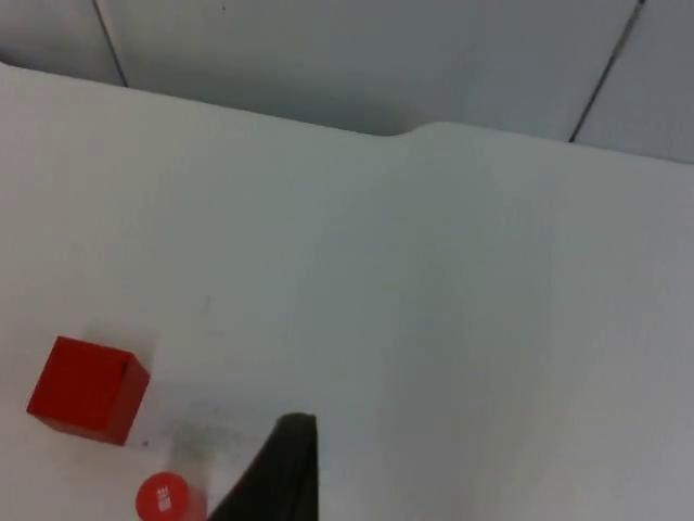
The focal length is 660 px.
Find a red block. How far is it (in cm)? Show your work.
Position in the image: (88, 395)
Edge pixels: (43, 372), (138, 408)
Size in the image = sqrt((138 - 43)^2 + (408 - 372)^2) = 102 px
Physical size: about 6.5 cm
Depth = focal length * physical size / size in the image = 660 * 6.5 / 102 = 42.1 cm
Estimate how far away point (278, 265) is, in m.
0.50
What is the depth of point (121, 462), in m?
0.43
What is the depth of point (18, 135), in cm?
54.4
